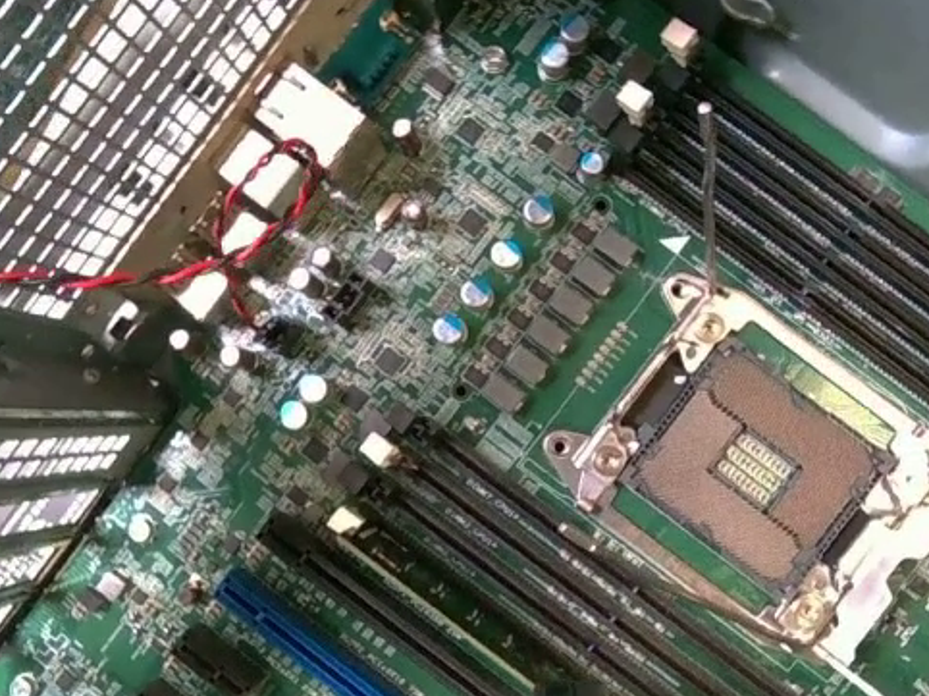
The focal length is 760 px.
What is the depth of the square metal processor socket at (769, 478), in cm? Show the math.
True span ≈ 5.8 cm
Opposite edges: (673, 407), (840, 532)
Span in the image = √((840 - 673)² + (532 - 407)²) = 209 px
Distance from the camera = focal length × true span / span in the image = 760 × 5.8 / 209 = 21.1 cm
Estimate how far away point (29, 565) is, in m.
0.210
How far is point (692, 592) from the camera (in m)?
0.216
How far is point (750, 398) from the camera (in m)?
0.214
